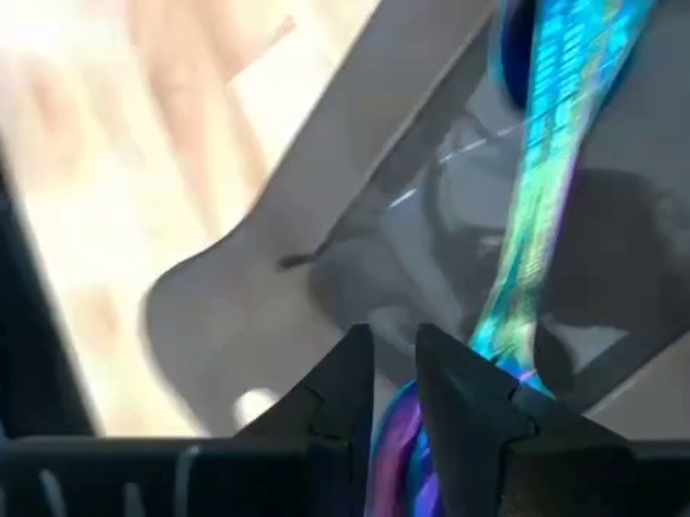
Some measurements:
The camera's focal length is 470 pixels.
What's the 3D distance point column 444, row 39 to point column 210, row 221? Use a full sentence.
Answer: Point column 210, row 221 lies at a distance from point column 444, row 39 of about 0.141 metres.
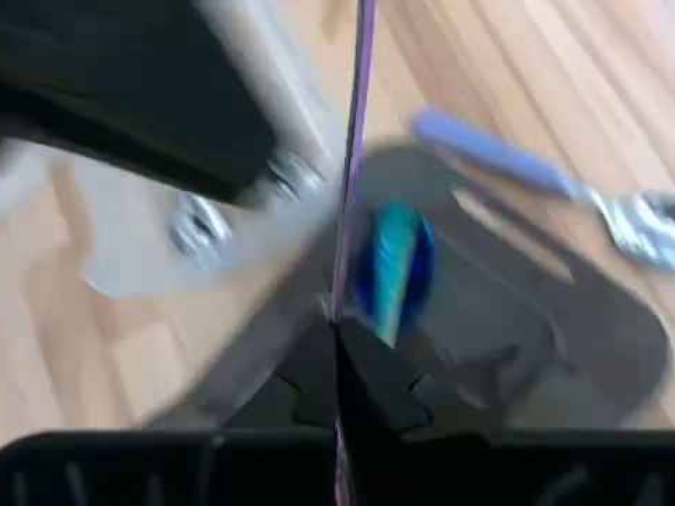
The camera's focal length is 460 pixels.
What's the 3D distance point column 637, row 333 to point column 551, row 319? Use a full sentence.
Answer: Point column 551, row 319 lies at a distance from point column 637, row 333 of about 0.041 metres.
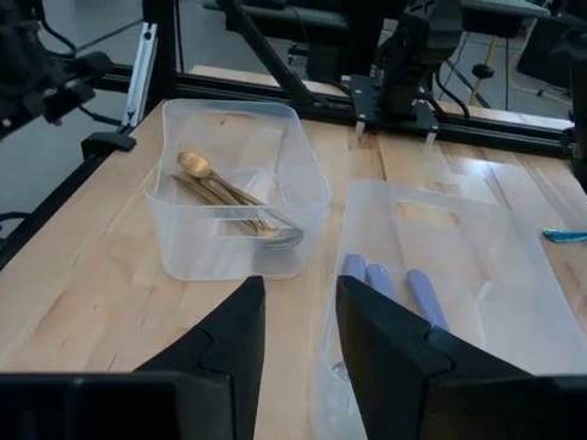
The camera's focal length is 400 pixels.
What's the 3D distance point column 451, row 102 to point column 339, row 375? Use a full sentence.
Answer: Point column 339, row 375 lies at a distance from point column 451, row 102 of about 0.616 metres.
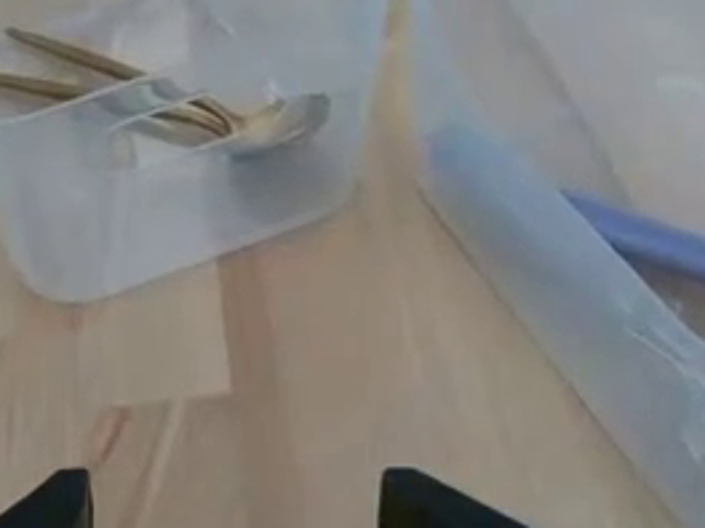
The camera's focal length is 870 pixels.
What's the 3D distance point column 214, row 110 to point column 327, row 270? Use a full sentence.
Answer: Point column 327, row 270 lies at a distance from point column 214, row 110 of about 0.066 metres.
